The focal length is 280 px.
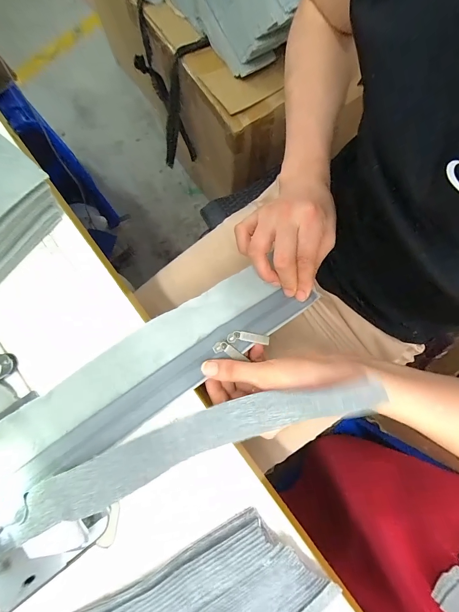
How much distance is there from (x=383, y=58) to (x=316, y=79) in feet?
0.318

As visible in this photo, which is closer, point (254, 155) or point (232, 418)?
point (232, 418)

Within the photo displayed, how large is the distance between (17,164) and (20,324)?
145 mm

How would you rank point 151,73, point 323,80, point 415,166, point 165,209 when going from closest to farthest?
point 415,166 → point 323,80 → point 151,73 → point 165,209

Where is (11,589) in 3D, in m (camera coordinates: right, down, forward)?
(-0.186, 0.242, 0.243)

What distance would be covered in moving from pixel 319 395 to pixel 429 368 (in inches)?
21.54

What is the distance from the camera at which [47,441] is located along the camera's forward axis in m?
0.254

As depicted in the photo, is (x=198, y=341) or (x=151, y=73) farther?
(x=151, y=73)

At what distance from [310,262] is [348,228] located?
0.103 meters

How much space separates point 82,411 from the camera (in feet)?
0.850

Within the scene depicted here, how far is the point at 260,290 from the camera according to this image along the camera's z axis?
31.2cm

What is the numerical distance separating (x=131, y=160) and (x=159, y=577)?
1.096 meters

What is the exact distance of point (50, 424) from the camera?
256mm

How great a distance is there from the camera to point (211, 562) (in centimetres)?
22.9

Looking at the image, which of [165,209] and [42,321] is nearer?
[42,321]

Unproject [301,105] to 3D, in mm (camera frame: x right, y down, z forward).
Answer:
(81, -225, 321)

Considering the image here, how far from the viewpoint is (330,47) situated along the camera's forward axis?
0.304 m

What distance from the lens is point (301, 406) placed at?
24.0 cm

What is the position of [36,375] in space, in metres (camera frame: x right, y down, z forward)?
(-0.184, 0.066, 0.271)

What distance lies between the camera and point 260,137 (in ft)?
1.951

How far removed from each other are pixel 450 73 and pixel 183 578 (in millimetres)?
469

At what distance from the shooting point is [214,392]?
0.280 m

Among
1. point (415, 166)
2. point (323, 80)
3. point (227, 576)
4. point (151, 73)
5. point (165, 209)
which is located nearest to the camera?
point (227, 576)
